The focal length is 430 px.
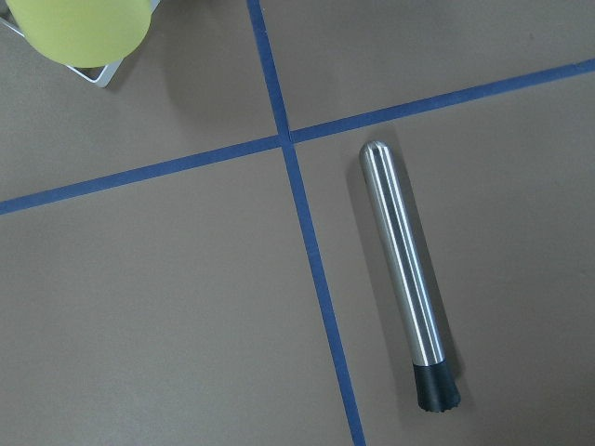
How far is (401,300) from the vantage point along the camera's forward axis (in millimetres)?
332

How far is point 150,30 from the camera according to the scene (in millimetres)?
335

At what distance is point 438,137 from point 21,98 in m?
0.327

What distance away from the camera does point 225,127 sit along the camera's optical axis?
13.32 inches

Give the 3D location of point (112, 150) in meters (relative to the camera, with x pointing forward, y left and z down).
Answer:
(0.339, 0.145, -0.059)

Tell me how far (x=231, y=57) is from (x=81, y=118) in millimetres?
126

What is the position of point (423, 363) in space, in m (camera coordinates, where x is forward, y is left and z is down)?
(0.328, -0.095, 0.105)

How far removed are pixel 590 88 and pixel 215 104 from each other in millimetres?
295

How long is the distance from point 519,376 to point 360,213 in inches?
7.29

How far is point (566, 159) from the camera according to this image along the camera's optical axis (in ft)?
1.117

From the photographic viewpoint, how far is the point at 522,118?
0.339m

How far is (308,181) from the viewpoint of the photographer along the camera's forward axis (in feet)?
1.118

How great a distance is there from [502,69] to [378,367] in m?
0.255

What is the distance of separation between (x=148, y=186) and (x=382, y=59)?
208 millimetres

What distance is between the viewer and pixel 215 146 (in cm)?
33.9

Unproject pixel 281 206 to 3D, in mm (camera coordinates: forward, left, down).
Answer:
(342, 13, -15)

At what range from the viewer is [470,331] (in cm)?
34.7

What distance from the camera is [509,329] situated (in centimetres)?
34.7
